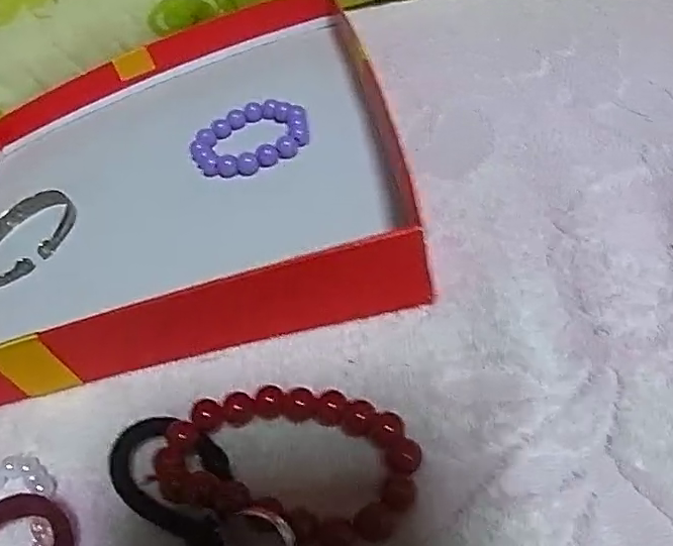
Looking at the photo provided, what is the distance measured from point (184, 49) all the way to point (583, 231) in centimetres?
29.0

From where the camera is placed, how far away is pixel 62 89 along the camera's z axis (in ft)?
1.303

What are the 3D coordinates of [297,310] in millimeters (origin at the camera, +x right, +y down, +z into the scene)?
(-12, 12, 191)

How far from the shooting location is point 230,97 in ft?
1.108

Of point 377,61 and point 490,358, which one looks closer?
point 490,358

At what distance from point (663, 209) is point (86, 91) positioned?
359mm

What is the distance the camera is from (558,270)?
19.6 centimetres

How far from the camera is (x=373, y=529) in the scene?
141mm

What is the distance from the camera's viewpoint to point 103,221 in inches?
10.98

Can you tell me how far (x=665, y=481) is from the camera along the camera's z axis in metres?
0.135

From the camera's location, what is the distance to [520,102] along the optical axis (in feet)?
0.914

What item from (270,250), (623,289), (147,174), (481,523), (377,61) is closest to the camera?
(481,523)

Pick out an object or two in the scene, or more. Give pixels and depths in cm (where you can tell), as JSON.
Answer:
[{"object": "red box", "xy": [188, 338], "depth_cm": 19.5}, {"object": "black hair tie", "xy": [159, 514]}, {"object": "dark red bead bracelet", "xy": [305, 464]}, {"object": "silver bangle", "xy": [23, 251]}, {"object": "purple bead bracelet", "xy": [251, 136]}]

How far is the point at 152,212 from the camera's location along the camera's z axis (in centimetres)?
27.1

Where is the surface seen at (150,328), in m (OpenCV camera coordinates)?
(-0.059, 0.017, 0.190)

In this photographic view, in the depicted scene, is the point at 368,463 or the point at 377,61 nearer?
the point at 368,463

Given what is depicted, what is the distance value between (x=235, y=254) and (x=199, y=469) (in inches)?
3.67

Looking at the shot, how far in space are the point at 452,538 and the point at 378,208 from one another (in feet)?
0.421
